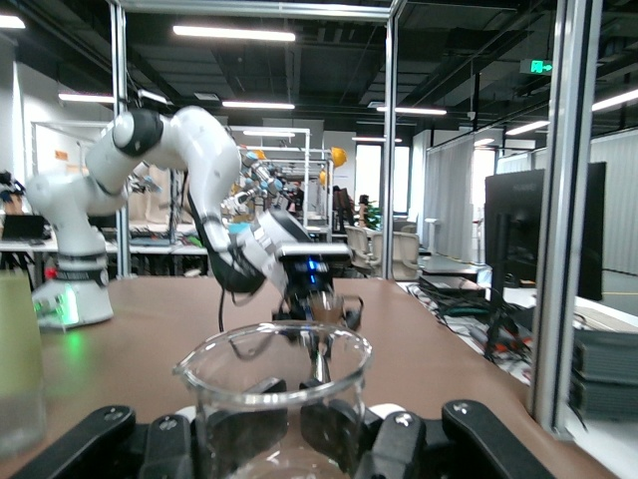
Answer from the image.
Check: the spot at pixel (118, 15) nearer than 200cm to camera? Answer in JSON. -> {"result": true}
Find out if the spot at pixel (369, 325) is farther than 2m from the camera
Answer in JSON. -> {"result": false}
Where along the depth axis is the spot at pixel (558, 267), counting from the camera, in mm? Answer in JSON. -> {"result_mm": 562}
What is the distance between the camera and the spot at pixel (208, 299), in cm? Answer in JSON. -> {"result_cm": 132.6}
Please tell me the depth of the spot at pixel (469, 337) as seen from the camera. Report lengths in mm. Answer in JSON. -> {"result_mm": 1022}
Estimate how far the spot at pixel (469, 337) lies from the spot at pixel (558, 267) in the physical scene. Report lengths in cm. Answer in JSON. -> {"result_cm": 51.1}
